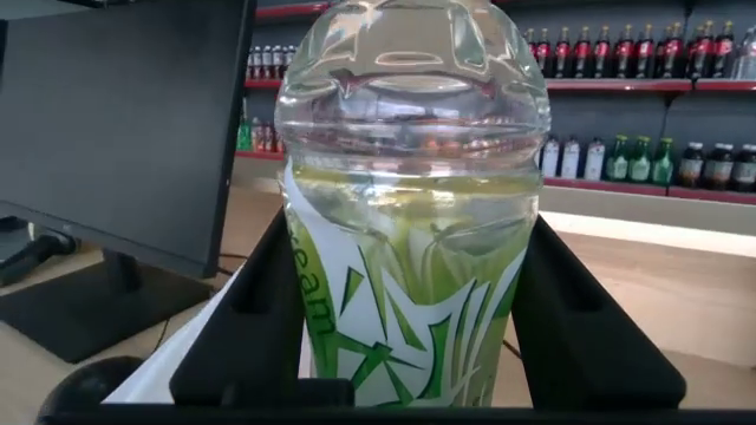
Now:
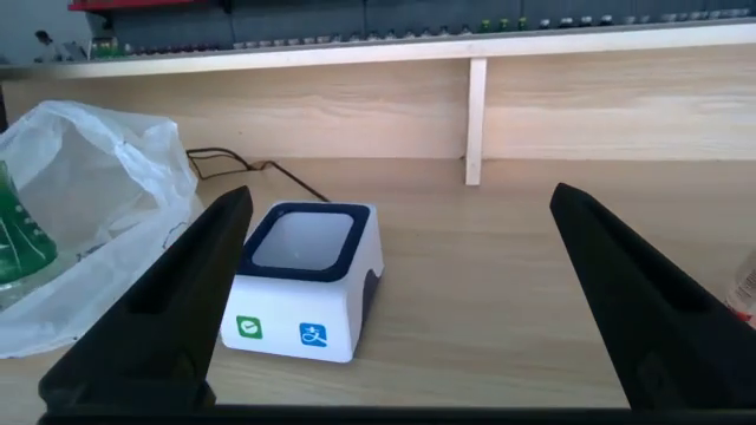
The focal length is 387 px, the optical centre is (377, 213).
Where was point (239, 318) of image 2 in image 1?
out of view
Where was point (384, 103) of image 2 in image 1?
[678, 285]
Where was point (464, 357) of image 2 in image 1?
out of view
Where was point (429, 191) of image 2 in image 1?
out of view
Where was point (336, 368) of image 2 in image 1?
out of view
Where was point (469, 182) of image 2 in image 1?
out of view
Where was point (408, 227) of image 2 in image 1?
out of view
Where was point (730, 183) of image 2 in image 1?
out of view
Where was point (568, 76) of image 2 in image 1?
out of view
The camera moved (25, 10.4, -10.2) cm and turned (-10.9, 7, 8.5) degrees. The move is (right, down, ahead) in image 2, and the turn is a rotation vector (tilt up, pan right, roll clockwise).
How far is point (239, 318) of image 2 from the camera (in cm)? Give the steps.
In image 1: out of view, so can't triangulate
Estimated depth ≈ 24.9 cm
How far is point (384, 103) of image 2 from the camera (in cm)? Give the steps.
In image 1: (678, 285)
Lens distortion: small
Corrected for the turn = (678, 285) rotated by (10.9, -7, -8.5) degrees = (608, 170)
Disparity in x = 608 − 384 = 224 px
Pixels from centre = 608 − 377 = 231 px
Depth = (focal length × move right − pixels from centre × move ahead) ÷ disparity = (387 × 25 − 231 × (-10.2)) ÷ 224 = (9675 − (-2356.2)) ÷ 224 = 12031.2 ÷ 224 = 53.7 cm
